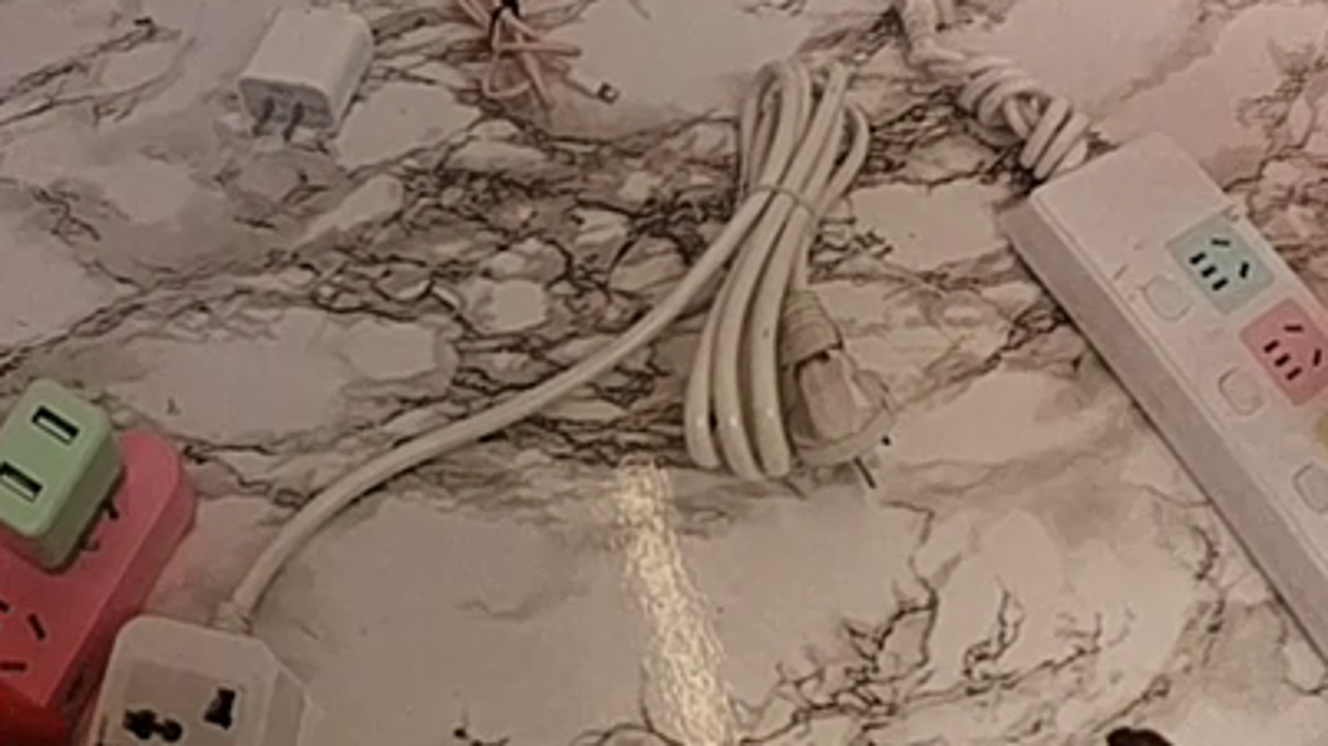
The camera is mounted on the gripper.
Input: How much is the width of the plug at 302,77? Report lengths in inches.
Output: Side to side, the width of the plug at 302,77 is about 1.9 in.
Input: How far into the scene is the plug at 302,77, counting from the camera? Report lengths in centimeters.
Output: From the lens, the plug at 302,77 is about 41.0 cm away.
